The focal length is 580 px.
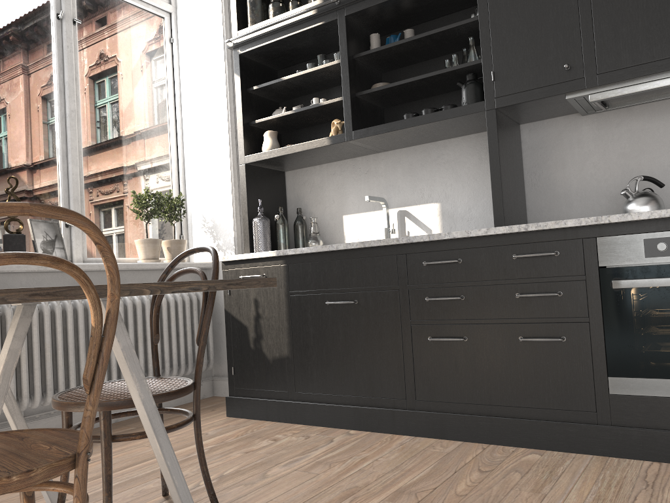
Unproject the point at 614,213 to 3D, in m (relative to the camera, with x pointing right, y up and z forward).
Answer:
(1.37, 0.21, 2.84)

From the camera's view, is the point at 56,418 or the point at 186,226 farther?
the point at 186,226

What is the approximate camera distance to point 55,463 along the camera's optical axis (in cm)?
108

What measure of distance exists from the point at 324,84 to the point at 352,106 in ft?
1.76

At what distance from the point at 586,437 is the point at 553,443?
14 cm

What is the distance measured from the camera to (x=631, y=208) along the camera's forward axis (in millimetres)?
2534

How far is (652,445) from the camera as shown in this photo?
7.23ft

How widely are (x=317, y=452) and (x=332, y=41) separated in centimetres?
240

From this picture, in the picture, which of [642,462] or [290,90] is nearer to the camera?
[642,462]

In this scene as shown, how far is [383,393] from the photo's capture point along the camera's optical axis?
2865 mm

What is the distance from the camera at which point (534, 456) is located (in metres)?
2.35

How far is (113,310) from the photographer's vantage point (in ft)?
3.80

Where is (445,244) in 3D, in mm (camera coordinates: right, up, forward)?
(510, 55, 2685)

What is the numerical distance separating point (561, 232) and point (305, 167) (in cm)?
194

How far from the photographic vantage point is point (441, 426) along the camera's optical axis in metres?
2.68

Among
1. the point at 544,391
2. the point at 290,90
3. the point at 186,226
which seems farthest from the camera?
the point at 186,226

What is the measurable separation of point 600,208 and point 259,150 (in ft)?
6.78

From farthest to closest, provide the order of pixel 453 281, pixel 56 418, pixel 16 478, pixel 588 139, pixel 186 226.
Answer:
pixel 186 226 → pixel 56 418 → pixel 588 139 → pixel 453 281 → pixel 16 478

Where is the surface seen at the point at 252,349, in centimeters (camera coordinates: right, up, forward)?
(-48, -53, 334)

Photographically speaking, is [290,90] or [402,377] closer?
[402,377]

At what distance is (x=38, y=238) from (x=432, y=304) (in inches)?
86.4

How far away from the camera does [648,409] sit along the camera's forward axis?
222cm

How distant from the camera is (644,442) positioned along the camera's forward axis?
2217mm
